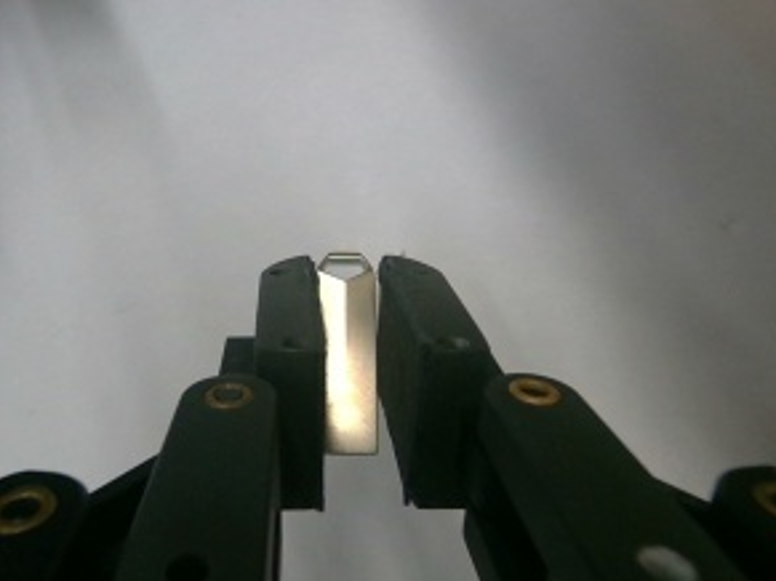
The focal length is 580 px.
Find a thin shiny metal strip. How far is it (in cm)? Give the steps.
Position in the image: (353, 361)
Edges: (348, 254), (348, 454)
Size in pixels = 454 - 254 = 200 px
True size: about 3.4 cm
Distance from the camera = focal length * true size / size in pixels = 580 * 3.4 / 200 = 9.9 cm
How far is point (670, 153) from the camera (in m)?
0.135
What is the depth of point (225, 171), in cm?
16.7
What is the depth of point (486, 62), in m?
0.153
